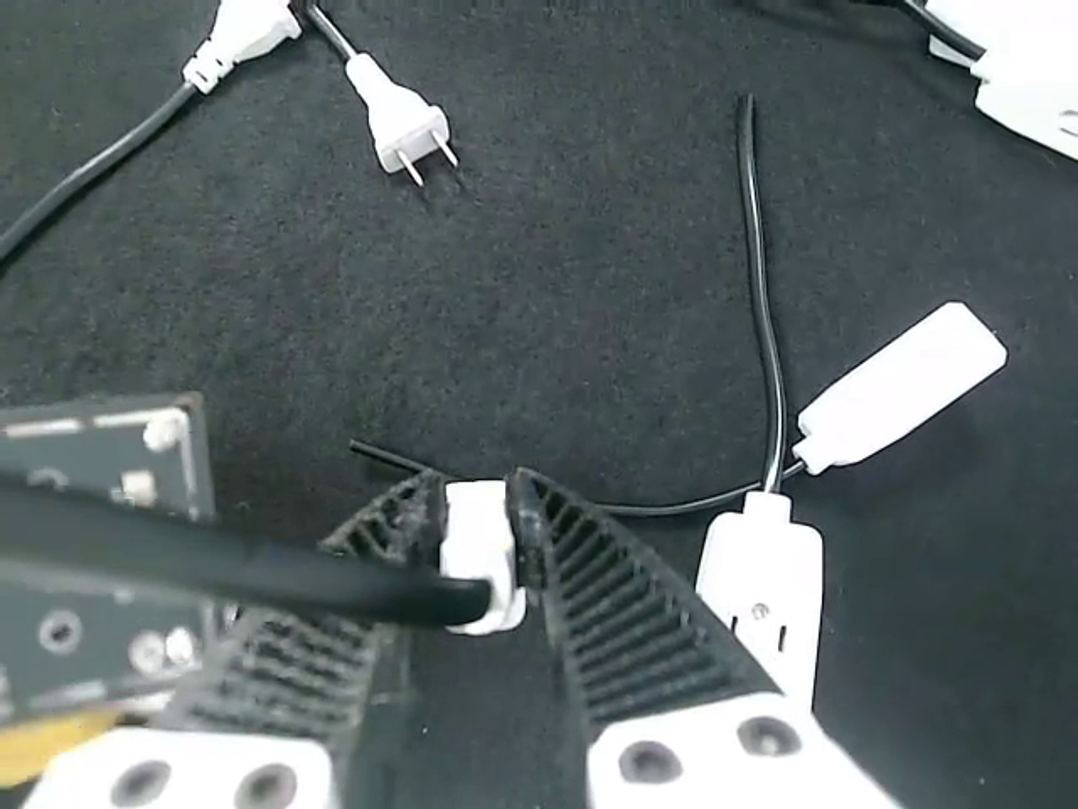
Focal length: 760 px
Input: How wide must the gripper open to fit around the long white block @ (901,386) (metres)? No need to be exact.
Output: around 0.02 m
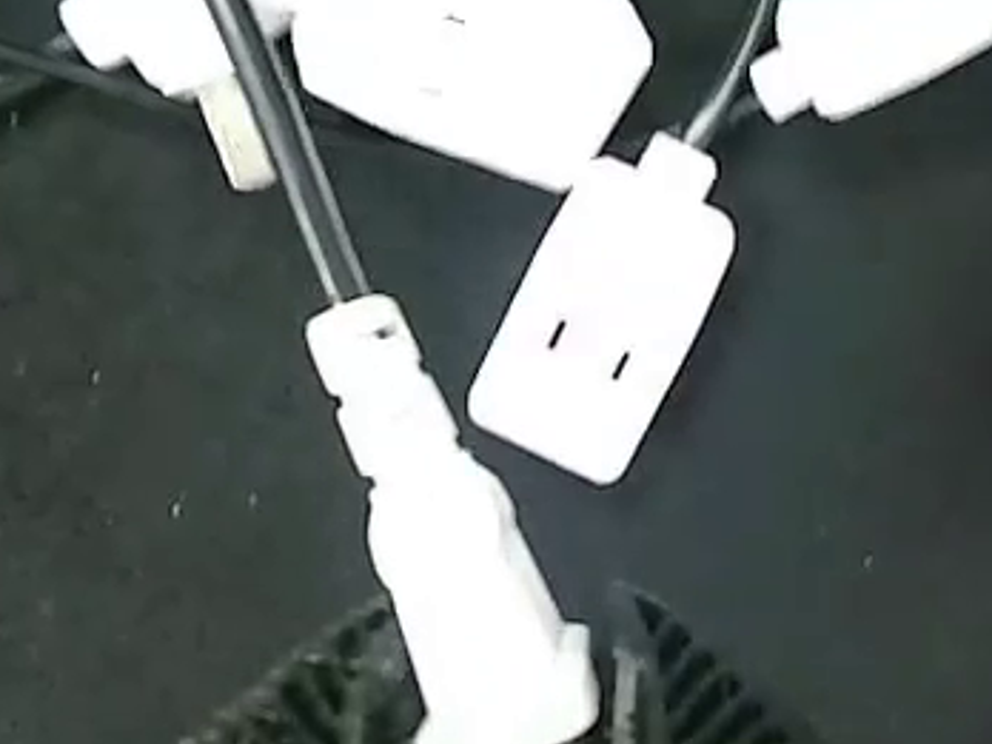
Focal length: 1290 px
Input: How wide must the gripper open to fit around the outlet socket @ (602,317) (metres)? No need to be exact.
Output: around 0.03 m
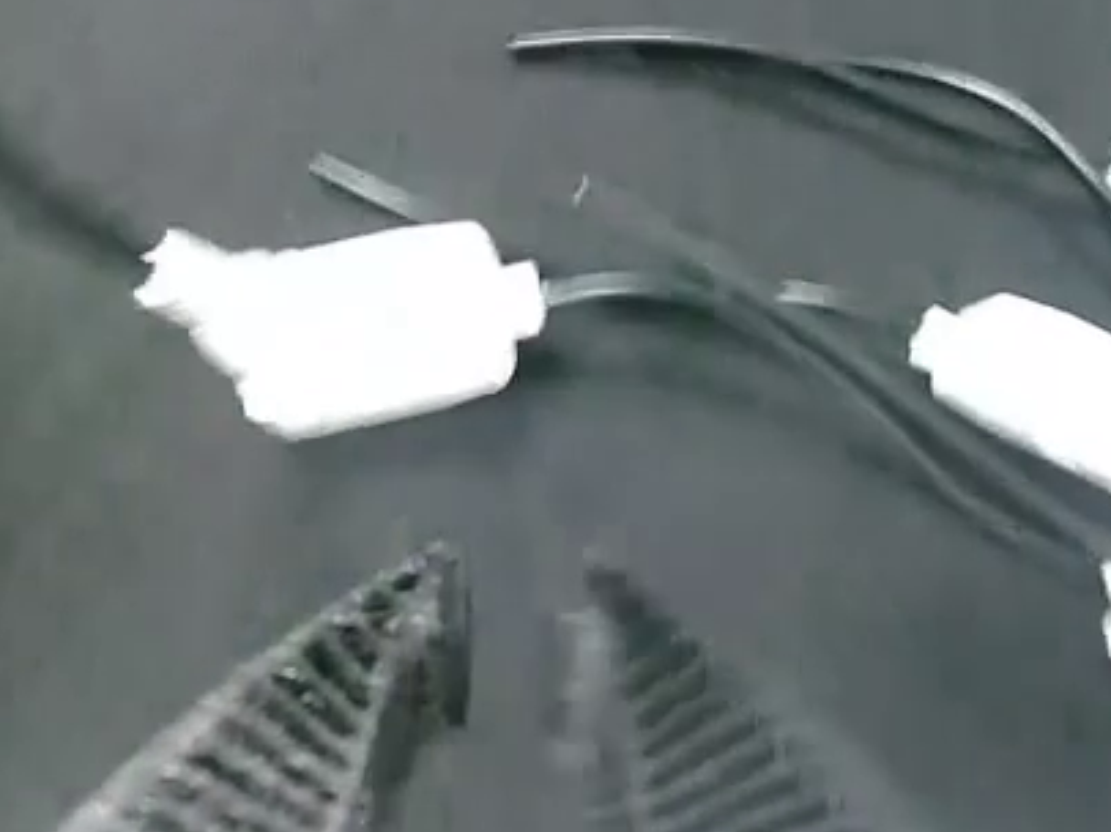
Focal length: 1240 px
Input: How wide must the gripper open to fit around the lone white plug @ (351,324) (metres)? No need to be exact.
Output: around 0.04 m
